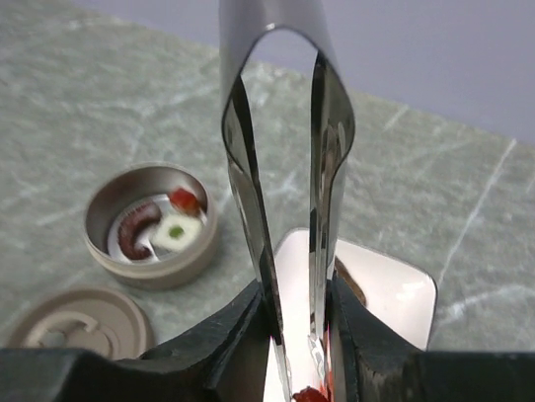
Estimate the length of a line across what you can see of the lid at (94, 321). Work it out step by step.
Real size ≈ 10.6 cm
Edges: (27, 313), (150, 328)
Apparent size = √((150 − 27)² + (328 − 313)²) = 124 px
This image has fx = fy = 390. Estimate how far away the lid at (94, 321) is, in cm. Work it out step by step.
Distance = focal length × real size / apparent size = 390 × 10.6 / 124 = 33.3 cm
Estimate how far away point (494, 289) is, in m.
0.397
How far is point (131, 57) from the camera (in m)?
0.531
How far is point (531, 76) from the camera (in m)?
0.452
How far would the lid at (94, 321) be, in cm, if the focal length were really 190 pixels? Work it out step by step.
Distance = focal length × real size / apparent size = 190 × 10.6 / 124 = 16.2 cm
